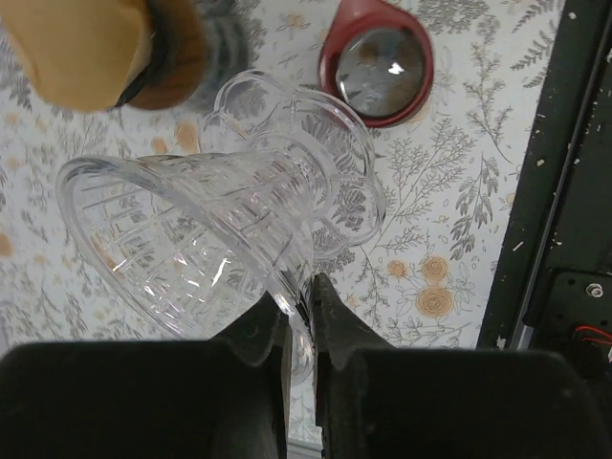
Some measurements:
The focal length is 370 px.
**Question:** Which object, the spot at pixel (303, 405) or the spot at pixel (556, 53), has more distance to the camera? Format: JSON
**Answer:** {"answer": "spot at pixel (303, 405)"}

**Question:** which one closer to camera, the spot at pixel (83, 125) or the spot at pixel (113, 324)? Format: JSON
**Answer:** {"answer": "spot at pixel (83, 125)"}

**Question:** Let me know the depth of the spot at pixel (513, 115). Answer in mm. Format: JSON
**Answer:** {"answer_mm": 336}

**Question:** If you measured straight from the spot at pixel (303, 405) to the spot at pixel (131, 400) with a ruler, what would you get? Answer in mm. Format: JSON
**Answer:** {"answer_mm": 528}

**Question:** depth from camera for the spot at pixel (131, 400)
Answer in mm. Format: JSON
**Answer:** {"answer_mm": 31}

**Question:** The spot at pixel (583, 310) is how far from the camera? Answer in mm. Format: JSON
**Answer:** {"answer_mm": 376}

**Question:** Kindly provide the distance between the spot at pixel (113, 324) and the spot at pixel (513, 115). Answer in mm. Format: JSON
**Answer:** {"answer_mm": 570}

